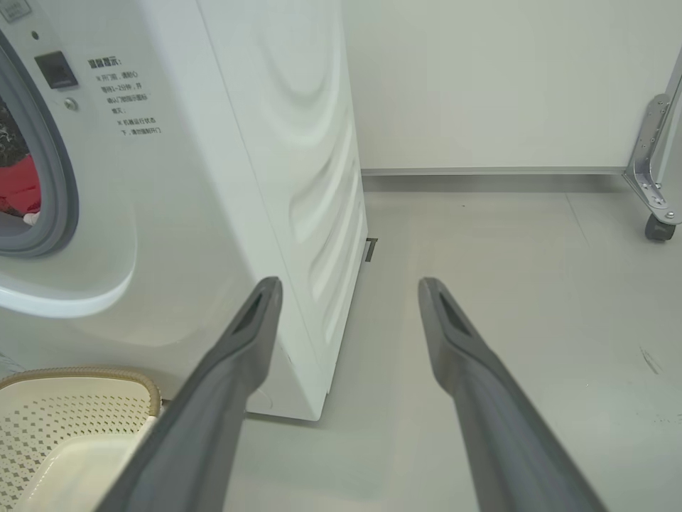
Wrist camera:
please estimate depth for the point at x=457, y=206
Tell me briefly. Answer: Around 87.0cm.
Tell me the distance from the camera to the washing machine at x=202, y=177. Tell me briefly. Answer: 23.8cm, roughly.
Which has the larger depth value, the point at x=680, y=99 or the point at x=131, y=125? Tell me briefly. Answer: the point at x=680, y=99
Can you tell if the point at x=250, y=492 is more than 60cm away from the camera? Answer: no
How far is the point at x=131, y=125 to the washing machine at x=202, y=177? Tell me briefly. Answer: That's roughly 5.1cm.
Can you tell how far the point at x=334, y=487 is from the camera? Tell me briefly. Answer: Looks like 41.8cm.
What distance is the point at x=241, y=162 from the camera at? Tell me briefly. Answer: 27.4cm or so.
